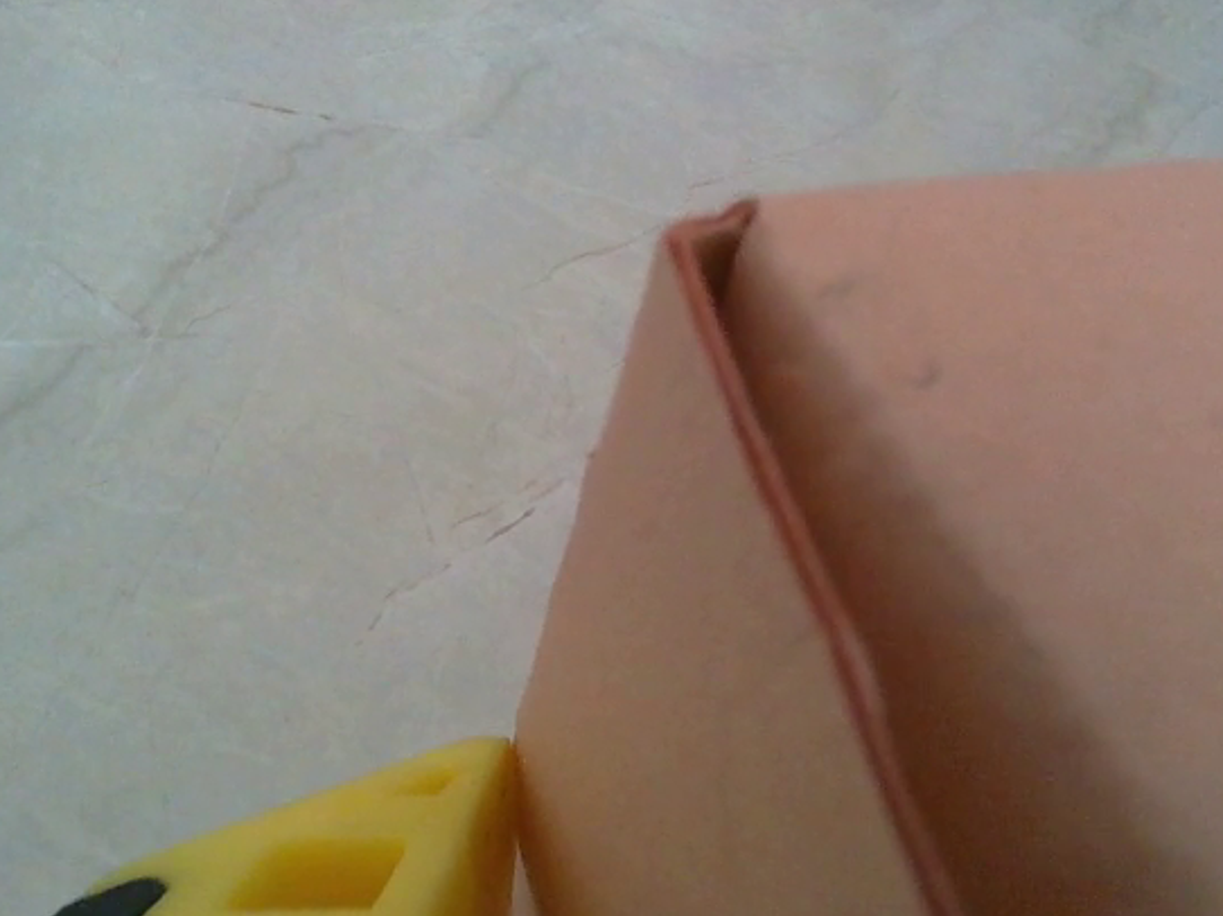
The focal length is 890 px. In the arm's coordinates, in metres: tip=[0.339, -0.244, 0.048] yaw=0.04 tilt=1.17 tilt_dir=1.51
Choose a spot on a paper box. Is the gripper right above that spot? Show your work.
Paper box: pixel (935, 445)
Spot straight below the gripper: (655, 784)
Error right in the image ≈ 0.001 m
Error up in the image ≈ -0.001 m
Image right, in the arm's axes = (cos(yaw), sin(yaw)) = (cos(0.04), sin(0.04)) = (0.999, 0.040)
Image up, in the arm's axes = (-sin(yaw), cos(yaw)) = (-0.040, 0.999)
Move = error right × image right + error up × image up = 0.001 × (0.999, 0.040) + (-0.001) × (-0.040, 0.999) = (0.001, -0.001) m
Goal = tip + move = (0.339, -0.244) + (0.001, -0.001) = (0.340, -0.245) m
Distance to move = √(0.001² + (-0.001)²) = 0.001 m
Lined up (within 0.02 m)? 0.001 < 0.02, so yes
